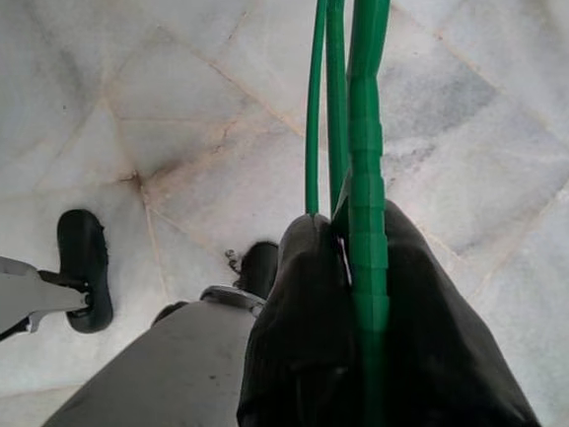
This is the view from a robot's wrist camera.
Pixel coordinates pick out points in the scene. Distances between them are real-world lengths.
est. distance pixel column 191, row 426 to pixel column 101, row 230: 57.5 cm
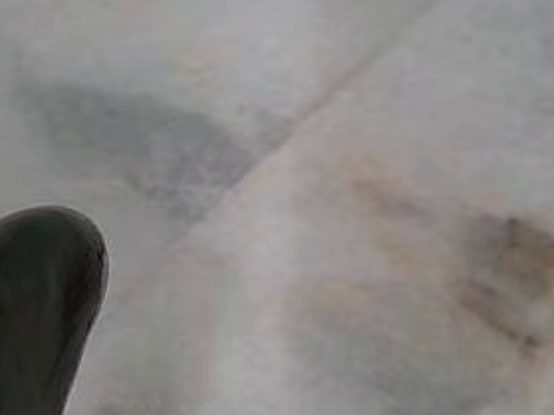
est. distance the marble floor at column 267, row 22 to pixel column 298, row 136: 9.4 cm
